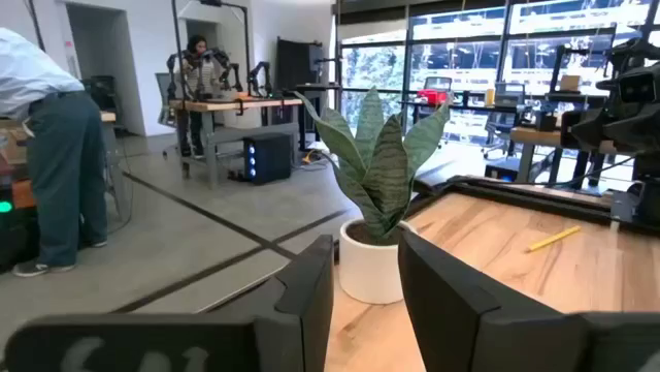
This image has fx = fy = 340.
pixel [275, 128] depth (from camera) (m): 3.84
pixel [550, 258] camera range (m): 0.50
pixel [330, 91] camera distance (m): 4.87
pixel [330, 312] camera range (m): 0.09
range to pixel [111, 270] (m): 2.05
depth reading for pixel [299, 76] (m): 4.69
true distance pixel [111, 270] to pixel [299, 76] (m): 3.48
